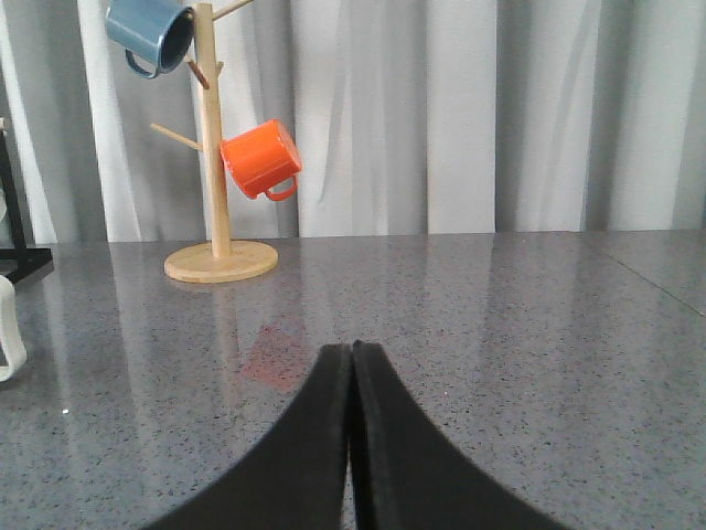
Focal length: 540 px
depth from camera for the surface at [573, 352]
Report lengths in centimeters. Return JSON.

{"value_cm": 42.9}

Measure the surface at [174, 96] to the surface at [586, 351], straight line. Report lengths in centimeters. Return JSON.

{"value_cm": 60.0}

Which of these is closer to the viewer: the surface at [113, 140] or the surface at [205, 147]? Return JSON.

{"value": "surface at [205, 147]"}

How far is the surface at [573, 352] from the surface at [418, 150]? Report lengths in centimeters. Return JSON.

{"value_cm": 40.3}

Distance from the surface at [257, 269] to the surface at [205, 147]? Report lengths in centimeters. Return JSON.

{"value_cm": 15.3}

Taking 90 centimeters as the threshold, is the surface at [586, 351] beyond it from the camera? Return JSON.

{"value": false}

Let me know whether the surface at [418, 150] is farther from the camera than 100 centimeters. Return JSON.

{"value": false}

